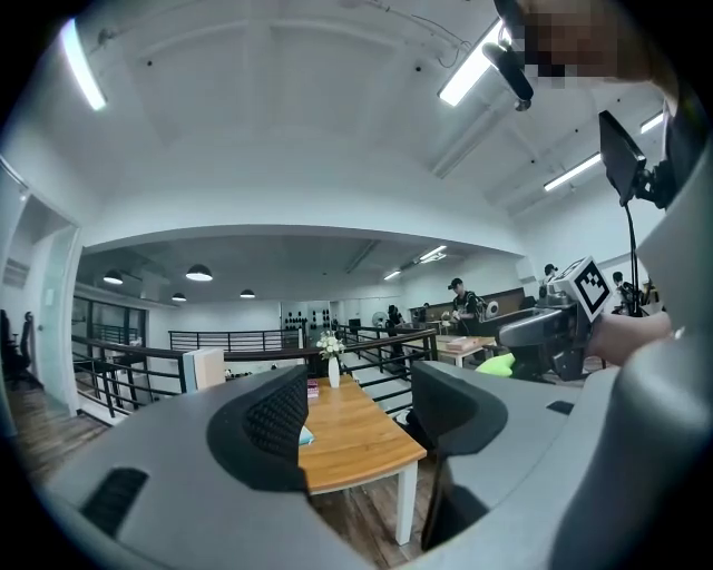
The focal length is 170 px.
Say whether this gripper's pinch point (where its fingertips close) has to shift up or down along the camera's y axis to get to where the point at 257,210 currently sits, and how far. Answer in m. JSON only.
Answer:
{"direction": "up", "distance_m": 0.753}

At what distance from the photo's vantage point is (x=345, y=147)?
1911mm

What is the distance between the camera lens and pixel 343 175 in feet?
5.974

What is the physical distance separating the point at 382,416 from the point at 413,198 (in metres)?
2.375

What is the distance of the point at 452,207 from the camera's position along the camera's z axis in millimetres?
2333

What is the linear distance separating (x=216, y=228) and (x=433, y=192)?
2.840m

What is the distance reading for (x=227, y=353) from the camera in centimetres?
115.3

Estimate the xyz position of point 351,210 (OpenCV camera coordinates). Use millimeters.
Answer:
(-58, -782, 1738)

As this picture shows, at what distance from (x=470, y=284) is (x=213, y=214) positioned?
598.2 cm

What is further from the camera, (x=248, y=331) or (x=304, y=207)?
(x=248, y=331)

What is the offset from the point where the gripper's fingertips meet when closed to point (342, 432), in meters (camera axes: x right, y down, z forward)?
(-0.067, 0.560, 0.446)

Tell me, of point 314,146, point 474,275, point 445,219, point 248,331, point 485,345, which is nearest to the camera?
point 485,345

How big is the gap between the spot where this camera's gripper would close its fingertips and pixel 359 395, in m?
1.012

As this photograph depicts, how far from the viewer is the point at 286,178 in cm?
158.9

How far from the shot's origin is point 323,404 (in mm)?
807

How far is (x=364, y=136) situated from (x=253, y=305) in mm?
6187

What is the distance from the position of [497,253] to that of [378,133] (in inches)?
116.90

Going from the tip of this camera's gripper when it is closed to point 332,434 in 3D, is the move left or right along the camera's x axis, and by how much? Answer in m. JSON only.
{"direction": "left", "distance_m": 0.106}

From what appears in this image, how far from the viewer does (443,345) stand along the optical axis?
6.140ft

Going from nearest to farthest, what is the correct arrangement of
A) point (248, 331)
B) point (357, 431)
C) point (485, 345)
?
point (357, 431)
point (485, 345)
point (248, 331)

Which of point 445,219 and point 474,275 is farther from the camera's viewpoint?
point 474,275

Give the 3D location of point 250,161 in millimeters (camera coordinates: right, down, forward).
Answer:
(-1221, -1391, 1491)

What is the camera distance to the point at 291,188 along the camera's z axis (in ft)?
5.186

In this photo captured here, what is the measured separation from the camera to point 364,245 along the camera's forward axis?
4.973m

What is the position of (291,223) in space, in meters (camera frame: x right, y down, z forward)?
(-0.625, -0.573, 1.500)

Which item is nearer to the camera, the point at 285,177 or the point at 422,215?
the point at 285,177

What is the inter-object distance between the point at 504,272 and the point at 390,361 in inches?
170.74
